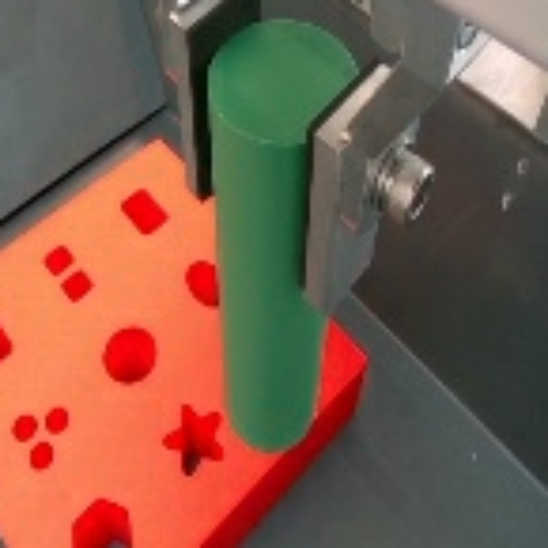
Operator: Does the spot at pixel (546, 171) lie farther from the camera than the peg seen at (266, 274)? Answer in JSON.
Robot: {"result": true}
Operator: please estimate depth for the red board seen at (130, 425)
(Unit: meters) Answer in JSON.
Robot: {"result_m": 0.359}
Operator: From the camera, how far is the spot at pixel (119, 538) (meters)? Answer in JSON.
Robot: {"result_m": 0.366}
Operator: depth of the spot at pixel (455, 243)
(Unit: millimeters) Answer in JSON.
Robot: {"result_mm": 414}
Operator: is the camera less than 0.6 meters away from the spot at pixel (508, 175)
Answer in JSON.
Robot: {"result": true}
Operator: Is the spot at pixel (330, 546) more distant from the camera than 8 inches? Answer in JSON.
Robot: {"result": true}
